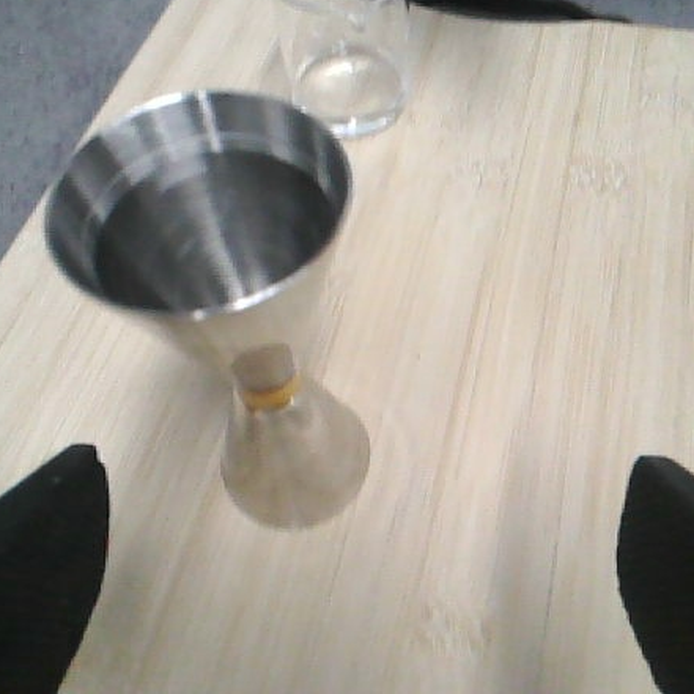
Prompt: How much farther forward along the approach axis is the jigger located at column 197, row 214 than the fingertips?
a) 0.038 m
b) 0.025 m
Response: a) 0.038 m

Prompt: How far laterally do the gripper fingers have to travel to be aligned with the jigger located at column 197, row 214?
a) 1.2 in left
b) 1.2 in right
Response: a) 1.2 in left

